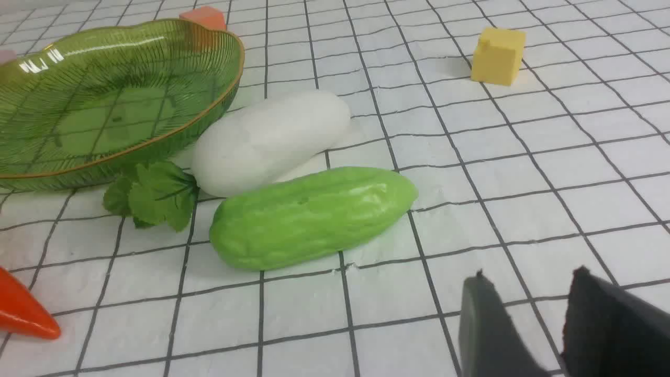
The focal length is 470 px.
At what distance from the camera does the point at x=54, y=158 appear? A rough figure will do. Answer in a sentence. Its depth is about 15 inches.
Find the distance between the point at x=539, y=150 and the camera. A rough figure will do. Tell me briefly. About 13 inches from the camera.
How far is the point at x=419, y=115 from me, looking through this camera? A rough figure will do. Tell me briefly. Close to 15 inches.
